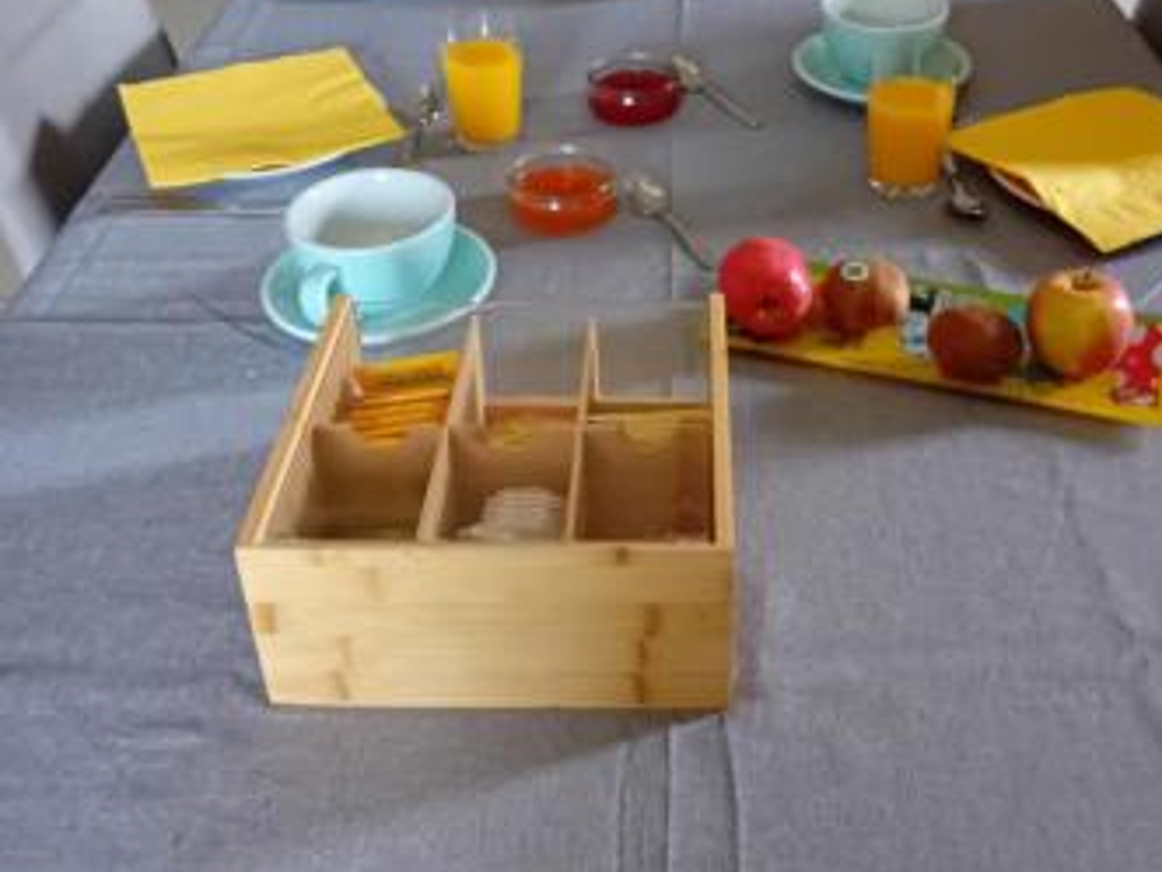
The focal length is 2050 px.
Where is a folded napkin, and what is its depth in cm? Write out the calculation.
Location: (253, 117)
Edges: (131, 131), (383, 103)
Apparent size = √((383 - 131)² + (131 - 103)²) = 254 px
True size ≈ 19.6 cm
Distance = focal length · true size / apparent size = 2050 · 19.6 / 254 = 158.2 cm
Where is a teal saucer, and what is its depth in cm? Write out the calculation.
Location: (397, 316)
Edges: (264, 309), (495, 281)
Apparent size = √((495 - 264)² + (309 - 281)²) = 233 px
True size ≈ 15.7 cm
Distance = focal length · true size / apparent size = 2050 · 15.7 / 233 = 138.1 cm
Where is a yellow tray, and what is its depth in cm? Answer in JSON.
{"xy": [1027, 386], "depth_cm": 129.2}
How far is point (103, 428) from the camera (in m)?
1.286
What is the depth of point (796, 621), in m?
1.158
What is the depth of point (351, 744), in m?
1.101
